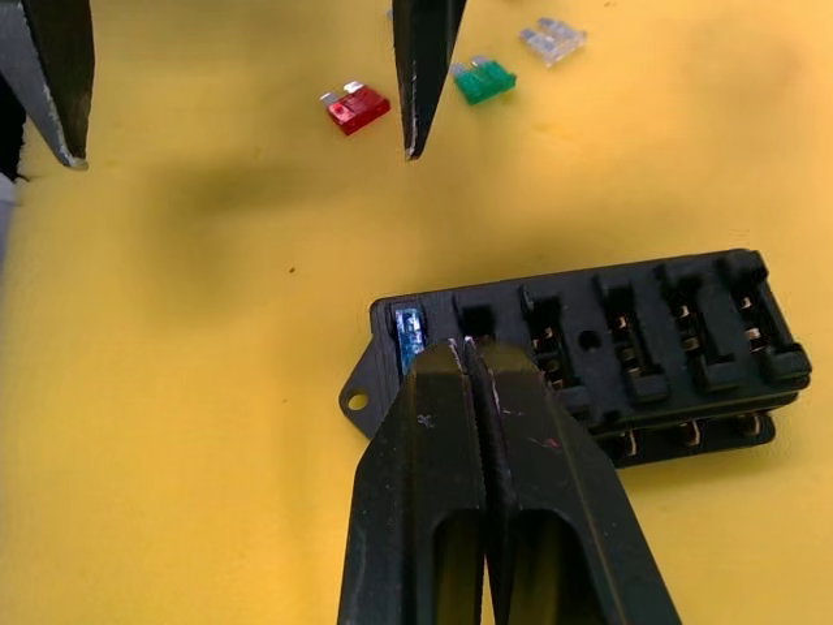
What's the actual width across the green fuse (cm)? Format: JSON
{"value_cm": 1.9}
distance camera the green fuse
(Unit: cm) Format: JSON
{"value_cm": 17.4}
